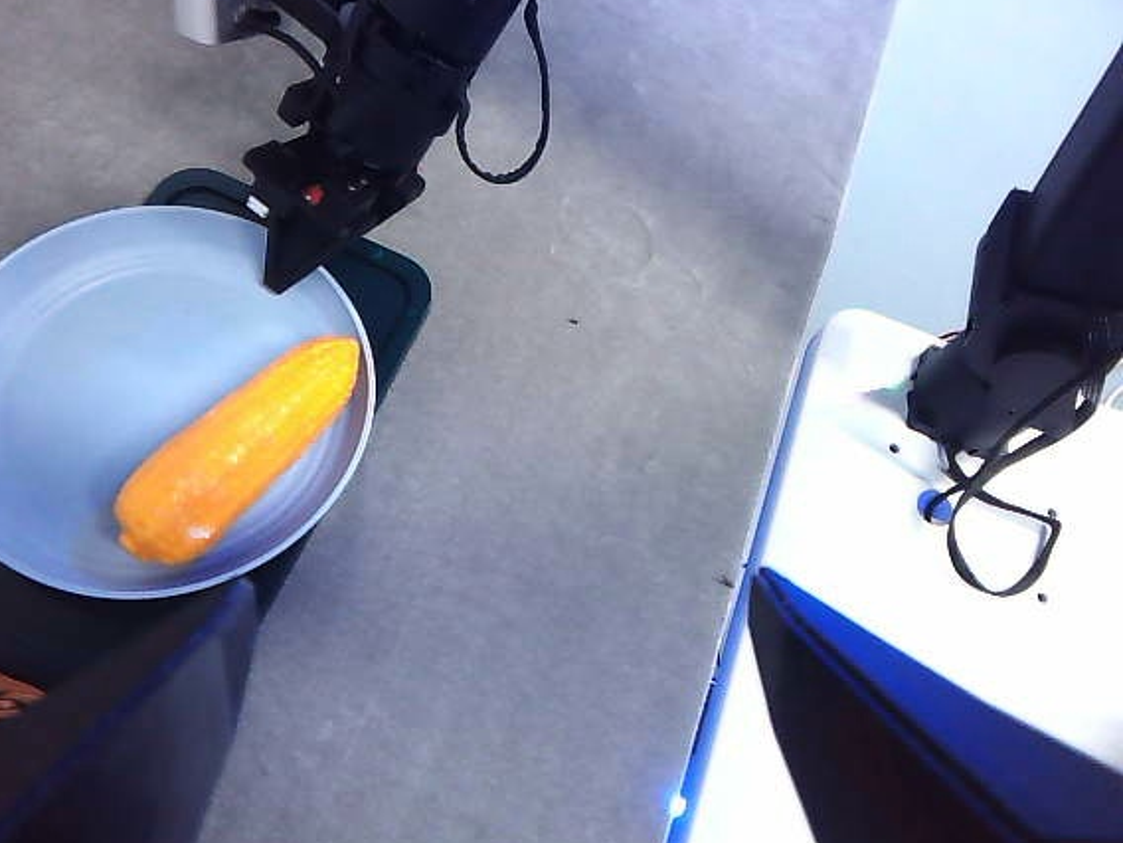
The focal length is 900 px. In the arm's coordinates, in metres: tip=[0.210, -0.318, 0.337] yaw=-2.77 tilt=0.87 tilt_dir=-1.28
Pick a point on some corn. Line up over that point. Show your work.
Corn: at (236, 450)
Where the gripper would land: (442, 799)
Offset right in the image ≈ -0.099 m
Offset up in the image ≈ 0.135 m
Image right, in the arm's axes = (cos(yaw), sin(yaw)) = (cos(-2.77), sin(-2.77)) = (-0.932, -0.363)
Image up, in the arm's axes = (-sin(yaw), cos(yaw)) = (0.363, -0.932)
Move = offset right × image right + offset up × image up = -0.099 × (-0.932, -0.363) + 0.135 × (0.363, -0.932) = (0.141, -0.090) m
New position = tip + move = (0.210, -0.318) + (0.141, -0.090) = (0.351, -0.408) m
Distance to move = √(0.141² + (-0.090)²) = 0.167 m
Lined up before moving (within 0.02 m)? 0.167 ≥ 0.02, so no
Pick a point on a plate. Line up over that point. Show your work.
Plate: at (58, 343)
Where the gripper would land: (442, 799)
Offset right in the image ≈ -0.200 m
Offset up in the image ≈ 0.202 m
Image right, in the arm's axes = (cos(yaw), sin(yaw)) = (cos(-2.77), sin(-2.77)) = (-0.932, -0.363)
Image up, in the arm's axes = (-sin(yaw), cos(yaw)) = (0.363, -0.932)
Move = offset right × image right + offset up × image up = -0.200 × (-0.932, -0.363) + 0.202 × (0.363, -0.932) = (0.260, -0.116) m
New position = tip + move = (0.210, -0.318) + (0.260, -0.116) = (0.470, -0.434) m
Distance to move = √(0.260² + (-0.116)²) = 0.285 m
Lined up before moving (within 0.02 m)? 0.285 ≥ 0.02, so no
